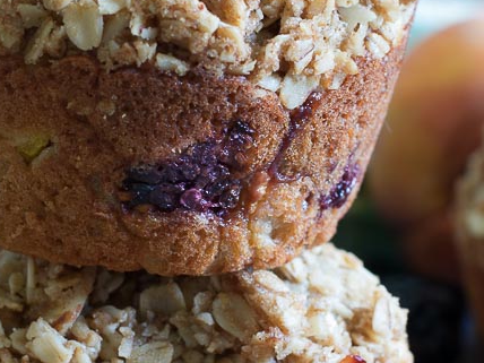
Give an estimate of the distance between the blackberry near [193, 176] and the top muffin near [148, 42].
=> 0.021 meters.
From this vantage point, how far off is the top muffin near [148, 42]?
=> 0.272 meters.
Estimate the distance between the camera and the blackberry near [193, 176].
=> 0.282 meters.
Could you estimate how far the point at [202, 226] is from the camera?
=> 0.285 meters.
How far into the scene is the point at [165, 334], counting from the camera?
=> 0.299 meters.
